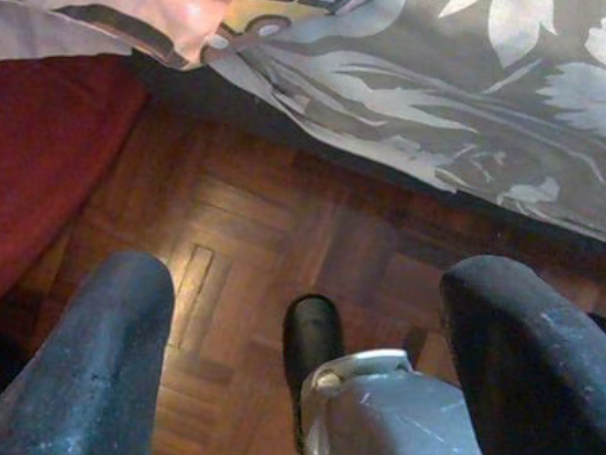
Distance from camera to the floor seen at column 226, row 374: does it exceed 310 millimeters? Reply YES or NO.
YES
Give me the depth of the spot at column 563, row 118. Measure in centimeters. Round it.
30 centimeters
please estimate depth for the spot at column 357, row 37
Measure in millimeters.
287 millimeters
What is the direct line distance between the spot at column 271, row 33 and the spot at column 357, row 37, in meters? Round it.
0.06 meters
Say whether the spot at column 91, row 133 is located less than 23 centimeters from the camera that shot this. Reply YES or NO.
NO
